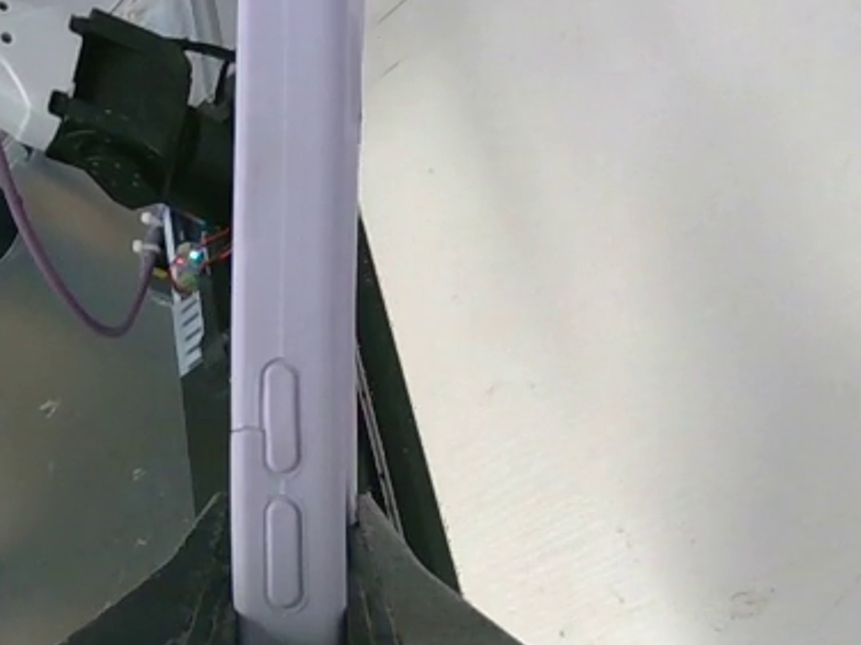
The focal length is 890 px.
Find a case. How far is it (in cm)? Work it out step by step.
Pixel: (298, 195)
Edge pixels: (231, 399), (355, 401)
Apparent size = √((355 − 231)² + (401 − 399)²) = 124 px
Real size ≈ 1.3 cm
Depth = focal length × real size ÷ apparent size = 890 × 1.3 ÷ 124 = 9.3 cm
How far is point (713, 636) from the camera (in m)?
0.324
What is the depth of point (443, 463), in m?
0.425
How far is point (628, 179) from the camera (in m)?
0.395
